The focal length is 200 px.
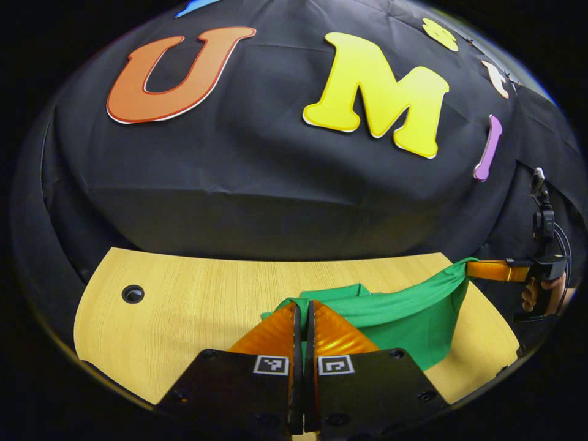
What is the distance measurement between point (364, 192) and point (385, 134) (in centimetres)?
14.8

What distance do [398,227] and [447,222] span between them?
0.655 feet

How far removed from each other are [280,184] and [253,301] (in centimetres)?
25.0

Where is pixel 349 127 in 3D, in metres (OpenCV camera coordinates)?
(0.098, -0.195, 0.313)

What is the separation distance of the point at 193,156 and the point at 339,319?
34.1 centimetres

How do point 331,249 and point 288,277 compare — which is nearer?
point 288,277

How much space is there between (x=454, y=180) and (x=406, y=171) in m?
0.190

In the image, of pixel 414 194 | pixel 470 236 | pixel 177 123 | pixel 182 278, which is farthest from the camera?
pixel 470 236

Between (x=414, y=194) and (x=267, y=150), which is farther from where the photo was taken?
(x=414, y=194)

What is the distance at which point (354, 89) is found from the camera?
273 mm

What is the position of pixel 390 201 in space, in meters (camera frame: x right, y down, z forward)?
(0.223, -0.051, 0.413)

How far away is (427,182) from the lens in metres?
0.404

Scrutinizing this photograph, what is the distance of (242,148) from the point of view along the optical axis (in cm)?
30.7

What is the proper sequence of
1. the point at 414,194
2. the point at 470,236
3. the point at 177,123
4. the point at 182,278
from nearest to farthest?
the point at 177,123
the point at 182,278
the point at 414,194
the point at 470,236

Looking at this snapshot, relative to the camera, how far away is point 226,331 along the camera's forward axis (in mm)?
258

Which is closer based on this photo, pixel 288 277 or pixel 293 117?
pixel 293 117

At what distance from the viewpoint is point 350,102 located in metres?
0.287

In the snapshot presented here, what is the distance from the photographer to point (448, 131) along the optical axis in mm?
335

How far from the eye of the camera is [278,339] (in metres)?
0.086

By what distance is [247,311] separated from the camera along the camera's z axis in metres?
0.306

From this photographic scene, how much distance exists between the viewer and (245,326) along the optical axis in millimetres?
277

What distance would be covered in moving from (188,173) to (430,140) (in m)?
0.518

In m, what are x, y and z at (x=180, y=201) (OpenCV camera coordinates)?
(-0.216, -0.041, 0.327)
